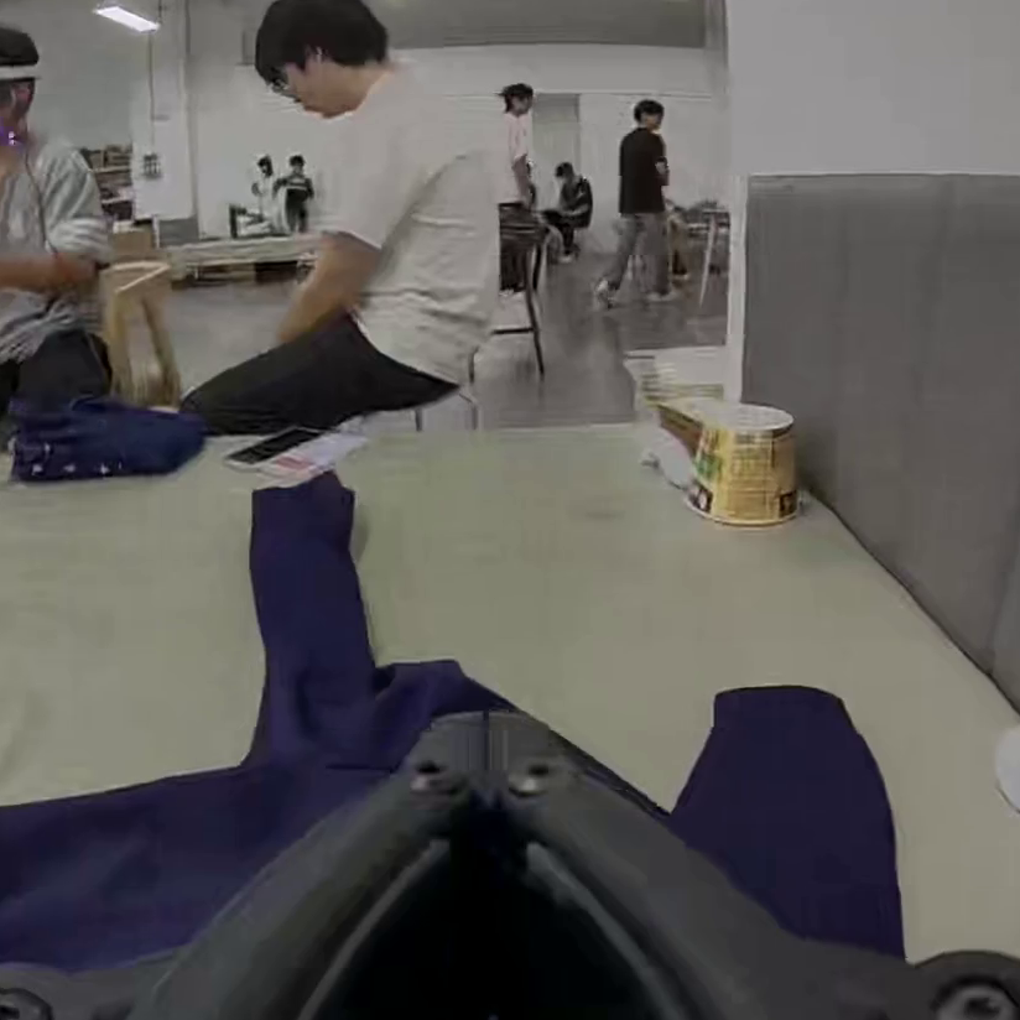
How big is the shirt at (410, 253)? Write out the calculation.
Actual span ≈ 47.5 cm
Edge pixels: (405, 366), (419, 91)
Span in pixels = sqrt((419 - 405)^2 + (366 - 91)^2) = 275 px
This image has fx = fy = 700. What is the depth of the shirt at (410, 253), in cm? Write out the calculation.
Depth = focal length * actual span / span in pixels = 700 * 47.5 / 275 = 120.9 cm
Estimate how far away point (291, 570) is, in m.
0.62
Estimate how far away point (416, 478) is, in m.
0.89
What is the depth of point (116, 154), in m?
8.07
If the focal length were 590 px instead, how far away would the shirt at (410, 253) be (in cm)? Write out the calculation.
Depth = focal length * actual span / span in pixels = 590 * 47.5 / 275 = 101.9 cm
